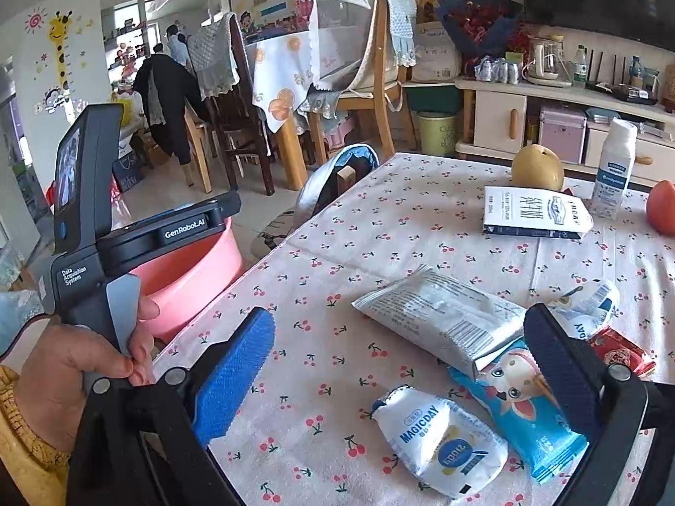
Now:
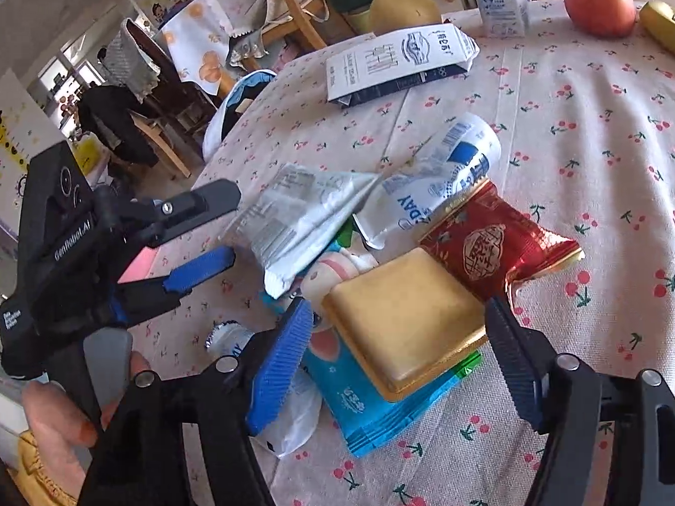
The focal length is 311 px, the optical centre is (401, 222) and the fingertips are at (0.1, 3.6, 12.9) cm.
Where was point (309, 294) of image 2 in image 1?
[512, 375]
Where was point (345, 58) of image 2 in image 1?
[503, 194]
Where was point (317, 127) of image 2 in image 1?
[461, 239]
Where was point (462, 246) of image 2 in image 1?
[603, 358]
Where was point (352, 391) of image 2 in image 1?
[547, 438]
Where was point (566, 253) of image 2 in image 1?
[652, 367]
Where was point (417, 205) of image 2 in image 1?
[585, 331]
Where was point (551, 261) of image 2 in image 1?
[647, 370]
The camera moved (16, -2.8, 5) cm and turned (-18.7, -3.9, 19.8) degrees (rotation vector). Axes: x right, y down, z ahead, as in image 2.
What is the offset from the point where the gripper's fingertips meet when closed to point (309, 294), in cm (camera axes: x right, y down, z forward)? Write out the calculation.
Match in image 1: (512, 375)
Lens distortion: too large to triangulate
Depth ≈ 15.5 cm
Right of the camera ≈ -4.9 cm
Down from the camera ≈ 3.8 cm
Offset = (right, down, depth) - fingertips = (-4.9, 3.8, 15.5) - (0.1, 3.6, 12.9) = (-5.0, 0.2, 2.6) cm
Between the fingers? no
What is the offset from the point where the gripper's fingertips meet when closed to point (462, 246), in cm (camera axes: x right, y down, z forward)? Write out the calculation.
Match in image 1: (603, 358)
Lens distortion: too large to triangulate
Depth ≈ 14.1 cm
Right of the camera = (x - centre x) × depth / focal length = (462 - 401) × 14.1 / 311 = 2.8 cm
Down from the camera = (y - centre y) × depth / focal length = (246 - 222) × 14.1 / 311 = 1.1 cm
Offset = (right, down, depth) - fingertips = (2.8, 1.1, 14.1) - (0.1, 3.6, 12.9) = (2.7, -2.5, 1.2) cm
Between the fingers? no
